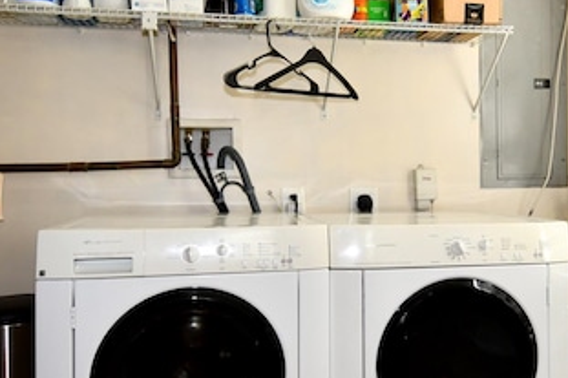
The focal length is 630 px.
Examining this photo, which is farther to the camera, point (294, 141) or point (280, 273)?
point (294, 141)

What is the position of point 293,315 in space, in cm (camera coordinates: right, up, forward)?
(3, -34, 166)

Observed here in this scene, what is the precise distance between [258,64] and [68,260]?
1.19 meters

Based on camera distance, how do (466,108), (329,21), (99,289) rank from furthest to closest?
(466,108) → (329,21) → (99,289)

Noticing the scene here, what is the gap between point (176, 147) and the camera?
2.42 metres

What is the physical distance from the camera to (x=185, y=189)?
2.47 m

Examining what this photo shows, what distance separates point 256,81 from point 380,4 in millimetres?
555

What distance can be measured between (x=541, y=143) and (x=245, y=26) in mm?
1339

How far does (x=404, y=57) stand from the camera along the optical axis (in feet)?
8.40

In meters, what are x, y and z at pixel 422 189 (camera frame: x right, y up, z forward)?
(0.57, 0.00, 2.51)

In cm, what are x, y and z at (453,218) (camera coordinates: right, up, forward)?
(56, -10, 200)

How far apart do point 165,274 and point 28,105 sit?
114 centimetres

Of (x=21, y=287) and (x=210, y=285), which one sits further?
(x=21, y=287)

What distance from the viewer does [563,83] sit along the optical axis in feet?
8.69

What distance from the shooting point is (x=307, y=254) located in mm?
1686

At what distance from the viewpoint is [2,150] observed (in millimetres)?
2398

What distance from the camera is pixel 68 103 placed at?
7.97 feet

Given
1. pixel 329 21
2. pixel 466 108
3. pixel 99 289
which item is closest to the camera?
pixel 99 289

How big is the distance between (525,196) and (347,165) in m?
0.79

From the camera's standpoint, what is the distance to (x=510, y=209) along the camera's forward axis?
8.56 feet

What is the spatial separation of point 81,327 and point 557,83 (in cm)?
215

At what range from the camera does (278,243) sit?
1673mm

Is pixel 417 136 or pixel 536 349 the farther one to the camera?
pixel 417 136
